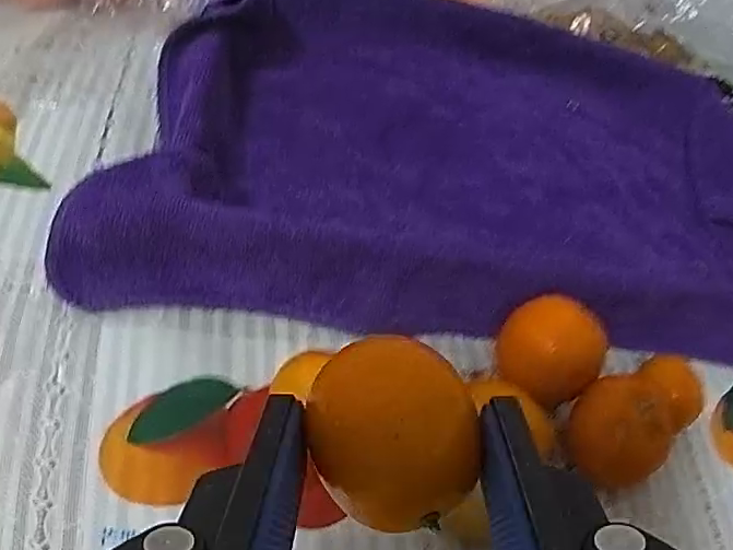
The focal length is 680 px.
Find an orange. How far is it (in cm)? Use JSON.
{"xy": [392, 434], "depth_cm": 11.1}
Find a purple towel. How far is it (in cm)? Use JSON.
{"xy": [368, 153], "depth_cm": 31.4}
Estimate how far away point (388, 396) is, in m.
0.11
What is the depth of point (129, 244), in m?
0.22
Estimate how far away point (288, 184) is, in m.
0.29
